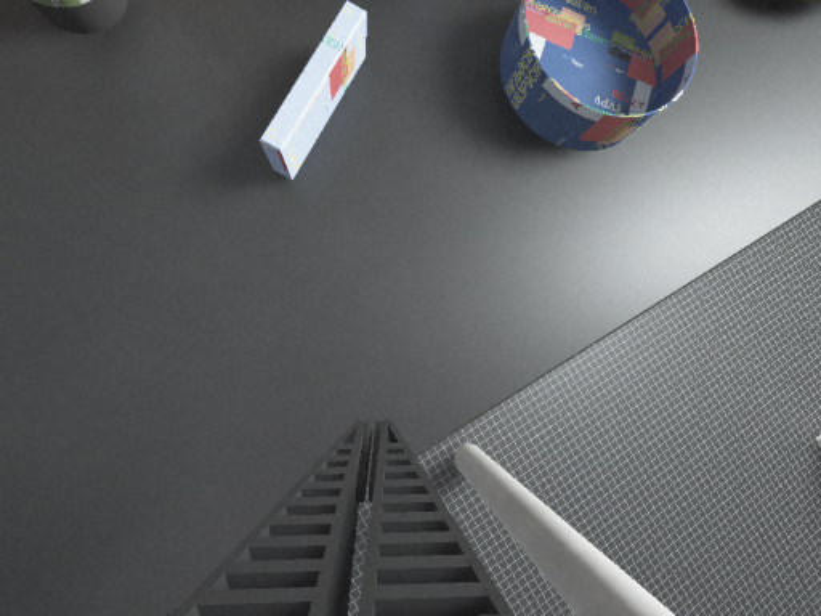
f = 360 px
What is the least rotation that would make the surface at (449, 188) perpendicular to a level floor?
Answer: 90°
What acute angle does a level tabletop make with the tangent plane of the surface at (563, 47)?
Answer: 0°
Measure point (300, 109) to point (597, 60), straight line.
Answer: 7.5 inches
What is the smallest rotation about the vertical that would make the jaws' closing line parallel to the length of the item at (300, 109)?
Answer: 63°
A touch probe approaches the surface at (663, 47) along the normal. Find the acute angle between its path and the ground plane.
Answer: 0°
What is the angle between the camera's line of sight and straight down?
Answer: 10°
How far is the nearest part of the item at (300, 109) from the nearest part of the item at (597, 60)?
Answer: 3.3 inches
